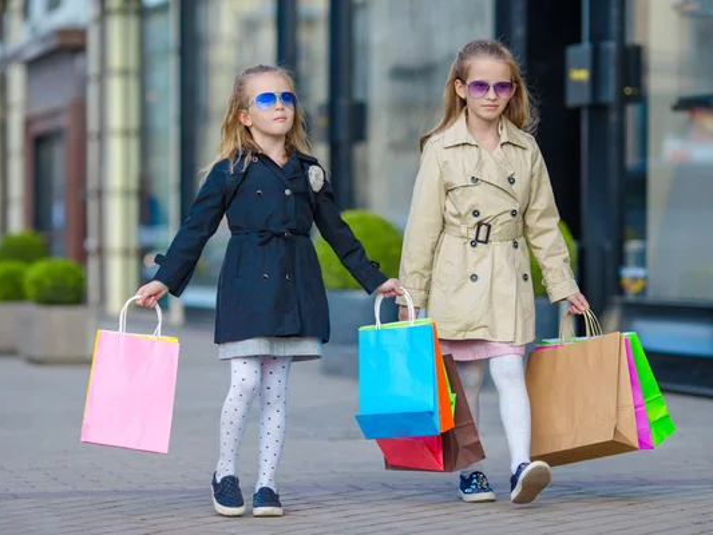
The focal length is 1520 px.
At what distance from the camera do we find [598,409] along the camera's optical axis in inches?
227

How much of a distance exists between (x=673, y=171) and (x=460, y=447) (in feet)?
19.5

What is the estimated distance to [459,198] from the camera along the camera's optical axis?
5868mm

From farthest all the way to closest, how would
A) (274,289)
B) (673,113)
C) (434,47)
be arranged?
(434,47) → (673,113) → (274,289)

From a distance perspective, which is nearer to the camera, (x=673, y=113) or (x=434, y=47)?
(x=673, y=113)

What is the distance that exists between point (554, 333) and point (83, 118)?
1707 centimetres

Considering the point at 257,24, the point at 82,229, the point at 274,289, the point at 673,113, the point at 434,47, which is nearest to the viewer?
the point at 274,289

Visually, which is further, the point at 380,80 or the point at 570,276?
the point at 380,80

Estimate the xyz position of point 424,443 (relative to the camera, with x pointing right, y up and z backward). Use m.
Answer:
(0.26, -0.66, -5.72)

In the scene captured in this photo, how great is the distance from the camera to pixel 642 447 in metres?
5.76

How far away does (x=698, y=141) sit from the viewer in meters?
10.9

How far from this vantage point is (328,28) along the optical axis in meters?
16.1

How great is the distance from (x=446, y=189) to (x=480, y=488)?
1175 millimetres

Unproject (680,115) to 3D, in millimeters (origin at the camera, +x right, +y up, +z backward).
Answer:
(2365, 1109, -11089)

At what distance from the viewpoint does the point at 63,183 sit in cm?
2701

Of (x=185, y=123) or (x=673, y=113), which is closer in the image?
(x=673, y=113)

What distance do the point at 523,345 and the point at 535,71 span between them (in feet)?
23.9

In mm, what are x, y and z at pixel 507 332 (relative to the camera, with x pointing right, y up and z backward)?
(578, -248, -5802)

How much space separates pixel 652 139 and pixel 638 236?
73 cm

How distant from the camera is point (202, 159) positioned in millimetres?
20294

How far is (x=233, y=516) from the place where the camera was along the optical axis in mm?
5644

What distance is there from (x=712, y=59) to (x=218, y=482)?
6.26 meters

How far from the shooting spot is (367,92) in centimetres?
1570
